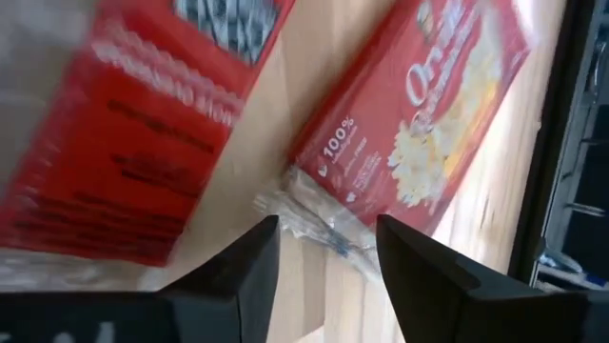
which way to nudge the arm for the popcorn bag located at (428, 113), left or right Easy: right.
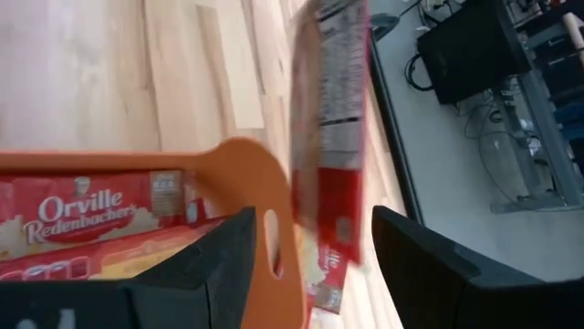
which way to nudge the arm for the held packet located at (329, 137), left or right Easy: right.
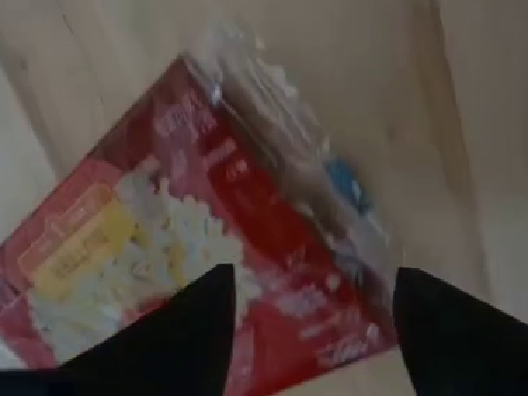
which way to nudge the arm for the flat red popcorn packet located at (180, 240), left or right Easy: left.
